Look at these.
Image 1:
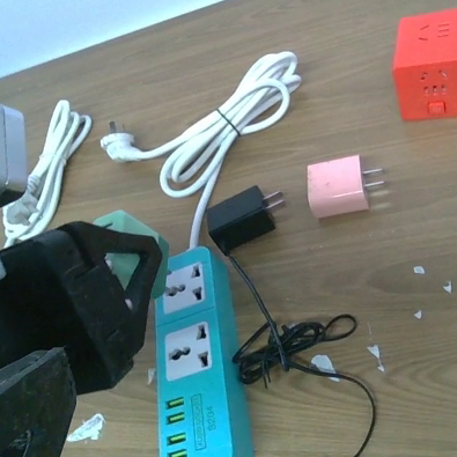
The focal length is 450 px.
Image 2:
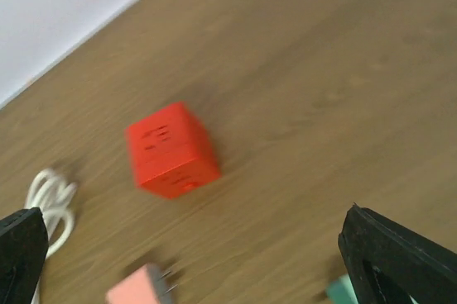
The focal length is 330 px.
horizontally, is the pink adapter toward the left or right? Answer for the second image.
Left.
